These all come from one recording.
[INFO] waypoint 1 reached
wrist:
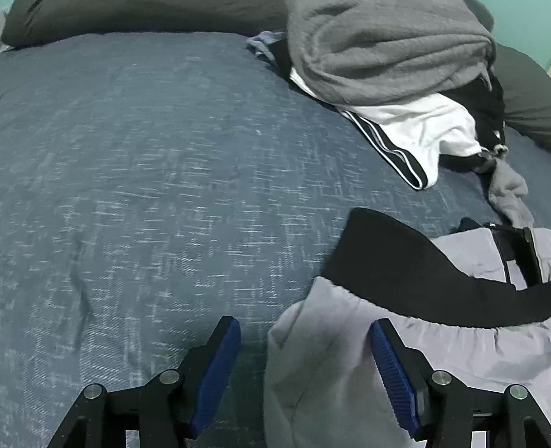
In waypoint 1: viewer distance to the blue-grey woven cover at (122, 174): 20.9 centimeters
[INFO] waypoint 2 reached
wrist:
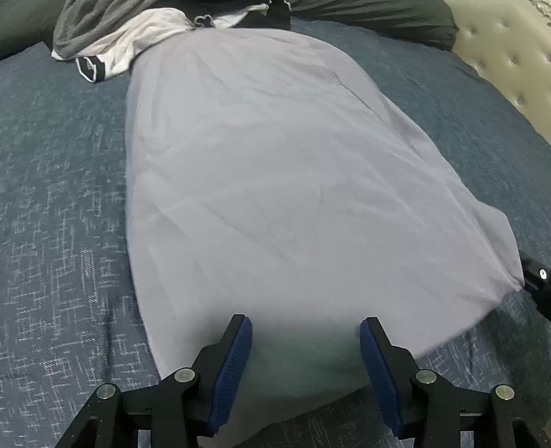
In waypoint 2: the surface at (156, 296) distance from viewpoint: 12.7 centimeters
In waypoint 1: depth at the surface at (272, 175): 23.7 centimeters
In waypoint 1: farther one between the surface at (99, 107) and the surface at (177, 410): the surface at (99, 107)
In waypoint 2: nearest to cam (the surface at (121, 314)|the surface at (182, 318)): the surface at (182, 318)
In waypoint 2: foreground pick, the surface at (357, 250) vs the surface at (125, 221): the surface at (357, 250)
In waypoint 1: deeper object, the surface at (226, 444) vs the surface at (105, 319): the surface at (105, 319)
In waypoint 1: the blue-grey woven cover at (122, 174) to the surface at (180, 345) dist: 14.8 centimeters
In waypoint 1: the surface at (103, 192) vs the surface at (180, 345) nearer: the surface at (180, 345)
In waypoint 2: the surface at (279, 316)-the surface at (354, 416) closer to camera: the surface at (279, 316)
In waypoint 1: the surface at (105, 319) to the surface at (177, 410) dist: 11.1 centimeters
